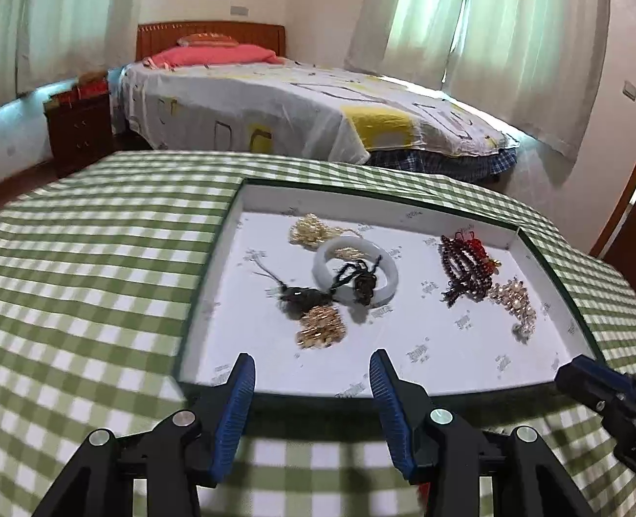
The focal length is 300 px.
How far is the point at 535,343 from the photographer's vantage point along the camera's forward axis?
21.4 centimetres

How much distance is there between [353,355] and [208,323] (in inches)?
3.72

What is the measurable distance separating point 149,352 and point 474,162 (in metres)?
1.21

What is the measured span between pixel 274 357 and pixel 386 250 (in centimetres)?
15.5

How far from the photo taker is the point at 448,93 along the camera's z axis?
151.2 centimetres

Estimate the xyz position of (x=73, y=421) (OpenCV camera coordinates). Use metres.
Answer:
(-0.142, 0.089, 0.109)

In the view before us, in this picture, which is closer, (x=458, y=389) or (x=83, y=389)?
(x=83, y=389)

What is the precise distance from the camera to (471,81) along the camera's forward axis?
134.9 centimetres

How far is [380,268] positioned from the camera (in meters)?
0.25

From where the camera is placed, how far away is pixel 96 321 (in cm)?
16.6

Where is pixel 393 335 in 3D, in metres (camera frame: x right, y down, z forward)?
(0.053, 0.053, 0.200)

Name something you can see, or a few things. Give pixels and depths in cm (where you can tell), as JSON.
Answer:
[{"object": "tray", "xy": [211, 301], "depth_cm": 18.8}, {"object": "gold chain", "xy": [320, 326]}]

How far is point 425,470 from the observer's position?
0.06 m

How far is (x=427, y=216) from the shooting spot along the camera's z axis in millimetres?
307

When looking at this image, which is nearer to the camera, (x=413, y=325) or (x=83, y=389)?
(x=83, y=389)

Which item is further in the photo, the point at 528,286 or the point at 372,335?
the point at 528,286

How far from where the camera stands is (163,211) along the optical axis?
0.917 ft

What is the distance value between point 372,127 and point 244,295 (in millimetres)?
465
